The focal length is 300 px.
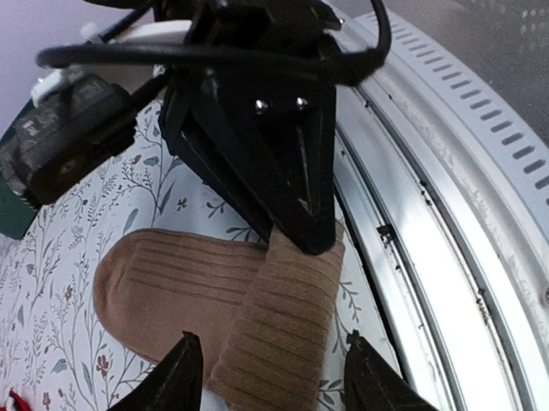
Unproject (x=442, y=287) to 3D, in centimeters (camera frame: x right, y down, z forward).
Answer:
(7.6, 3.7, 11.5)

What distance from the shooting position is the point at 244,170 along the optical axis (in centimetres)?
11.1

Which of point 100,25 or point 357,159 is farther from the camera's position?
point 100,25

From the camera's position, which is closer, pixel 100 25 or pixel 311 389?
pixel 311 389

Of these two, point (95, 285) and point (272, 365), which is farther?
point (95, 285)

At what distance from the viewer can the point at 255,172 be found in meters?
0.110

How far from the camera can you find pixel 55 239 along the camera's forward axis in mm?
265

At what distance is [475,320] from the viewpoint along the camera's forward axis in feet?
0.333

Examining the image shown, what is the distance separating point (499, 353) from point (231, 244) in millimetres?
148

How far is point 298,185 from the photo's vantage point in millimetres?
127

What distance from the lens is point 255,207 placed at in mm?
127

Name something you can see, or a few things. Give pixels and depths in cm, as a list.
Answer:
- thick roll (283,327): 10.4 cm
- rest flat (171,285): 16.3 cm
- metal rail (448,259): 12.0 cm

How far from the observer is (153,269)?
0.172m

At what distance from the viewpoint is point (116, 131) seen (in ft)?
0.304

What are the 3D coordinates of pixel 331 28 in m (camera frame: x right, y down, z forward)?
(0.025, -0.076, 0.110)

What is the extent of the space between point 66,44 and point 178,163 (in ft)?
1.631

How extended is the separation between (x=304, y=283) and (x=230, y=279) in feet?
0.184

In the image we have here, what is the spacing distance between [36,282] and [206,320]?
9.76 inches
